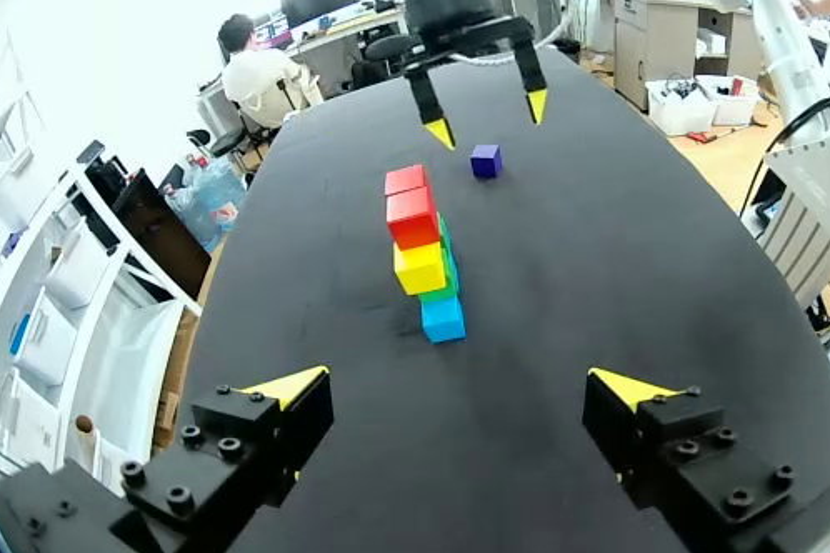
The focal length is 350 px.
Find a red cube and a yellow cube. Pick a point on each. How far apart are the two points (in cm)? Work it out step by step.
Red cube: at (412, 212), depth ~ 23.7 cm
Yellow cube: at (419, 267), depth ~ 24.4 cm
Offset across the image ~ 3.8 cm
Depth offset = 24.4 - 23.7 = 0.7 cm
Distance = sqrt(offset across the image**2 + depth offset**2) = sqrt(3.8**2 + 0.7**2) = 3.9 cm
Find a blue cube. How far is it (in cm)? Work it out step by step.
Position in the image: (442, 313)
Edge pixels: (422, 324), (463, 317)
Span in pixels = sqrt((463 - 422)**2 + (324 - 317)**2) = 42 px
Actual span ~ 3.4 cm
Distance from the camera = focal length * actual span / span in pixels = 350 * 3.4 / 42 = 28.3 cm
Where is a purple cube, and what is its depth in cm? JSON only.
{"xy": [485, 159], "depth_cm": 41.6}
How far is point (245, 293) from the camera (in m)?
0.384
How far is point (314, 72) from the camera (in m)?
2.442
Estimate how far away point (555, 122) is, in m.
0.502
